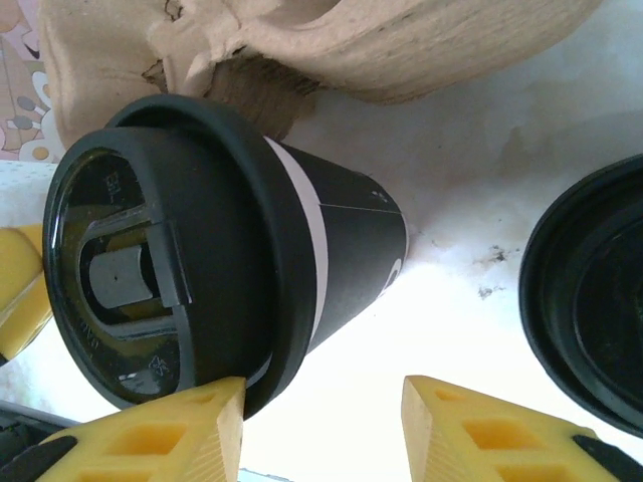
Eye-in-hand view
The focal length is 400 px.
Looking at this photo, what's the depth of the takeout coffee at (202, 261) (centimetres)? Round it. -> 8 centimeters
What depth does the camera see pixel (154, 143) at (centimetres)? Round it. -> 8 centimeters
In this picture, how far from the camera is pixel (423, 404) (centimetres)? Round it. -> 8 centimeters
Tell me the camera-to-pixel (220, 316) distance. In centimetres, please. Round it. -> 8 centimeters
